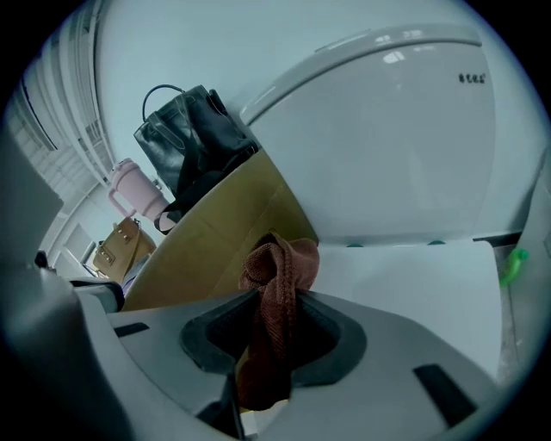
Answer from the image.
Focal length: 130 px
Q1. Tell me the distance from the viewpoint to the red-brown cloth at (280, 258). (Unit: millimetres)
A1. 102

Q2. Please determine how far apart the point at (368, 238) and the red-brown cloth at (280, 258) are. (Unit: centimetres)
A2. 21.8

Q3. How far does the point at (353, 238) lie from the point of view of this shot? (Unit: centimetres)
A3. 24.6

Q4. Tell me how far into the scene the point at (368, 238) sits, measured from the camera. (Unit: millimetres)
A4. 227

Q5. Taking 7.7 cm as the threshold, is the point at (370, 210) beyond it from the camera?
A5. Yes

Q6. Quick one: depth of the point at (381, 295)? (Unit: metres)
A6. 0.143

